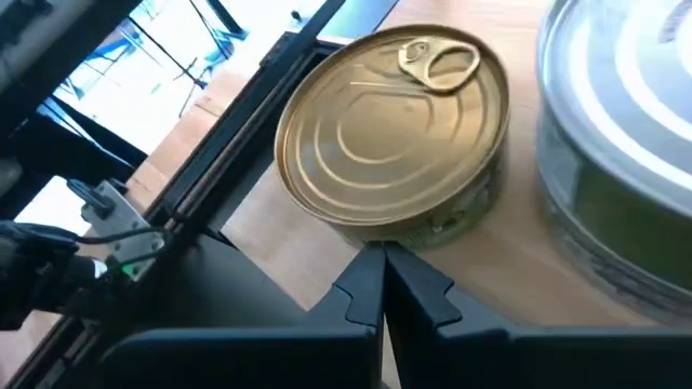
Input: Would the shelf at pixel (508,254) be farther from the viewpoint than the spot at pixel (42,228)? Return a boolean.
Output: false
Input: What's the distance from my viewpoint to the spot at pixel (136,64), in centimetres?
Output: 241.6
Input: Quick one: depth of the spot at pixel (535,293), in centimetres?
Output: 10.9
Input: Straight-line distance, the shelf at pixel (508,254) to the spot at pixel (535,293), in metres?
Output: 0.015
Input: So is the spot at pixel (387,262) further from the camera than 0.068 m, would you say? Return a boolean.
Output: true
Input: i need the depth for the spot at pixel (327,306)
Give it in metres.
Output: 0.065
